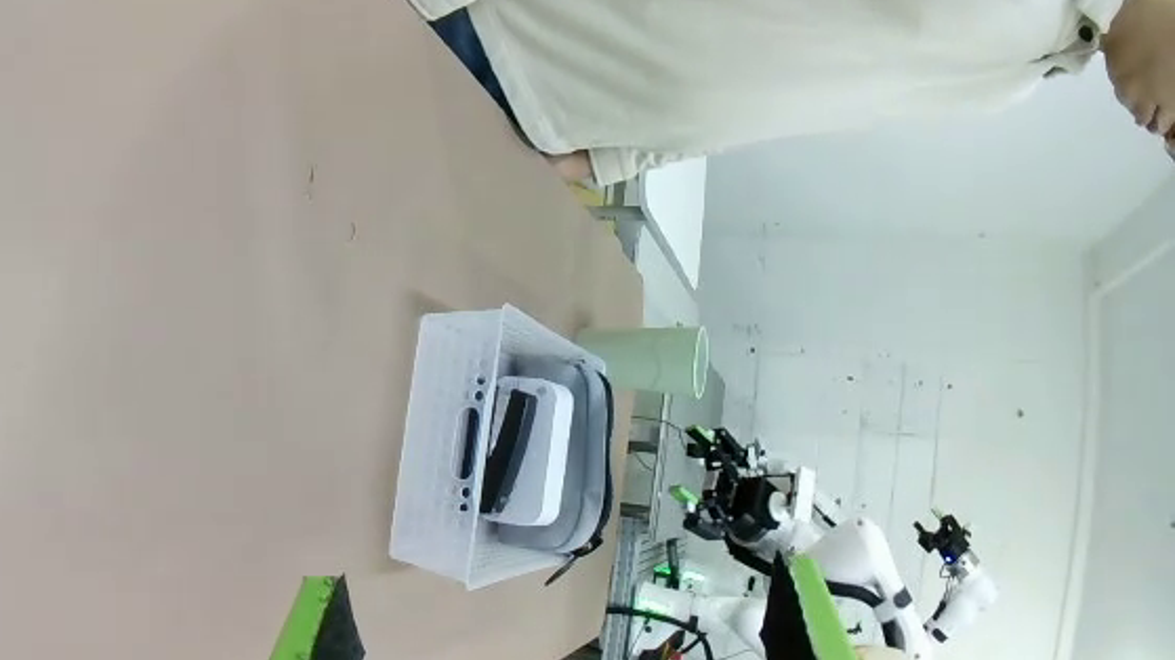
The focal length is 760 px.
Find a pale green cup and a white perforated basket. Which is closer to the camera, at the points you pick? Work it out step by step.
Pale green cup: pixel (663, 360), depth ≈ 88.6 cm
White perforated basket: pixel (467, 349), depth ≈ 57.4 cm
Depths: 57.4 < 88.6
Closer to the camera: white perforated basket
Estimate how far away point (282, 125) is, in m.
0.42
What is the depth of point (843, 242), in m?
3.66
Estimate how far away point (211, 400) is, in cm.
39.1
